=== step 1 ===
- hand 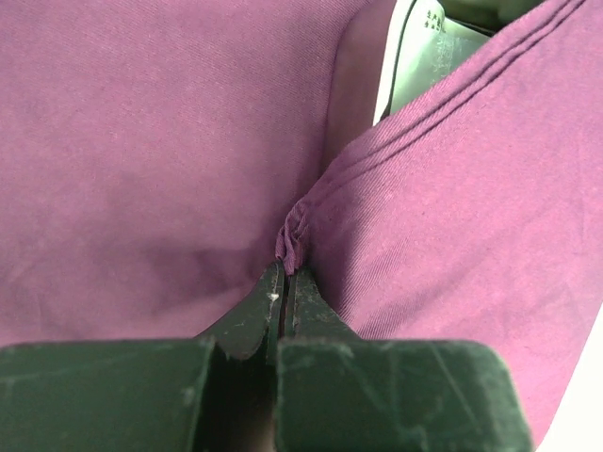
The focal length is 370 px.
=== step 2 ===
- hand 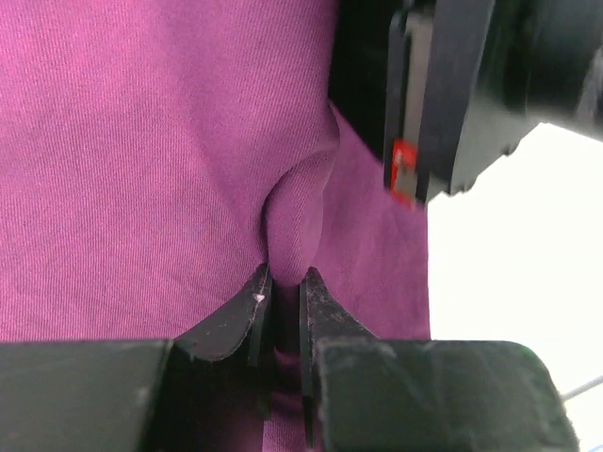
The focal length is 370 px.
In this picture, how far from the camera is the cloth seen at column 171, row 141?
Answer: The camera is separated from the cloth seen at column 171, row 141 by 13 cm.
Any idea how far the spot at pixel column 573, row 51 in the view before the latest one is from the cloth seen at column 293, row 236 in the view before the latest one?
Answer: Measured point to point, the spot at pixel column 573, row 51 in the view before the latest one and the cloth seen at column 293, row 236 in the view before the latest one are 13 cm apart.
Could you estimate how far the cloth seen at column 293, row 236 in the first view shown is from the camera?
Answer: Along the camera's viewing axis, the cloth seen at column 293, row 236 in the first view shown is 14 cm out.
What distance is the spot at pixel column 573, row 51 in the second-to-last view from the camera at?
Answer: Judging by eye, the spot at pixel column 573, row 51 in the second-to-last view is 15 cm from the camera.
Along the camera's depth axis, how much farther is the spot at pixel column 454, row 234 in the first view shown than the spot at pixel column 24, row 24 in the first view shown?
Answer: Compared with the spot at pixel column 24, row 24 in the first view shown, the spot at pixel column 454, row 234 in the first view shown is farther from the lens by 4 cm.
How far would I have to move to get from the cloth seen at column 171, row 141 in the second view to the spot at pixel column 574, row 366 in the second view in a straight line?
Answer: The straight-line distance between the cloth seen at column 171, row 141 in the second view and the spot at pixel column 574, row 366 in the second view is 33 cm.
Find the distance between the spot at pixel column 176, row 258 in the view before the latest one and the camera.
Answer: The range from the camera to the spot at pixel column 176, row 258 in the view before the latest one is 15 cm.
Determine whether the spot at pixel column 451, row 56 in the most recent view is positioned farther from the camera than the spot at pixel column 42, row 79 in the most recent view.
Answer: No
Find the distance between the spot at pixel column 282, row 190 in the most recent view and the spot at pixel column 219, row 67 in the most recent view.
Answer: Taking depth into account, the spot at pixel column 282, row 190 in the most recent view and the spot at pixel column 219, row 67 in the most recent view are 4 cm apart.
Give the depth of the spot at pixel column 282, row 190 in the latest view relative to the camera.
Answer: Looking through the camera, the spot at pixel column 282, row 190 in the latest view is about 12 cm away.
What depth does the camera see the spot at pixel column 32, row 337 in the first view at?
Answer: The range from the camera to the spot at pixel column 32, row 337 in the first view is 14 cm.
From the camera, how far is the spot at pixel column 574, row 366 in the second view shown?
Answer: The spot at pixel column 574, row 366 in the second view shown appears at a camera distance of 28 cm.
